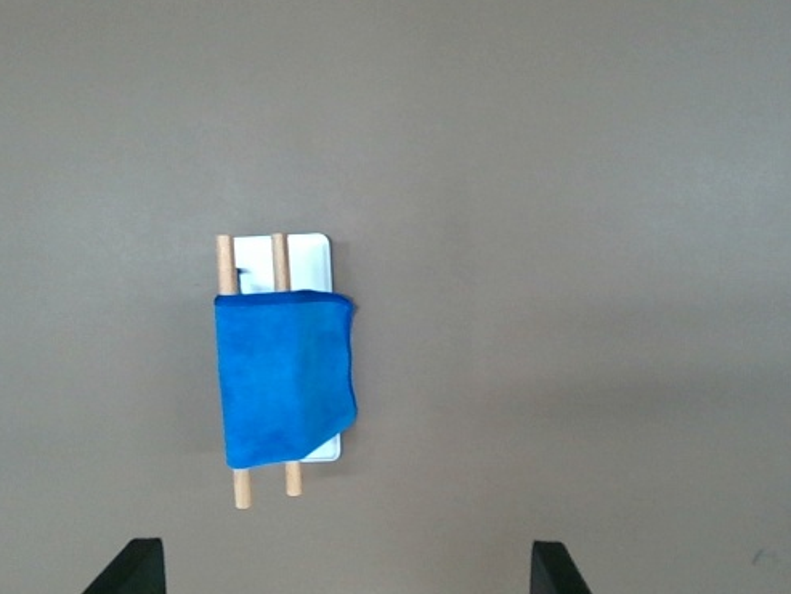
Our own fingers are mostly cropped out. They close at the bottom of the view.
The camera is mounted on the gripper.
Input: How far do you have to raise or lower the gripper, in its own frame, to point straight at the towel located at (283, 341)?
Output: up 3.1 cm
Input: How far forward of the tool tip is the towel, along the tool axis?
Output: 38.2 cm
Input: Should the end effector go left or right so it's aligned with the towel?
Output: left
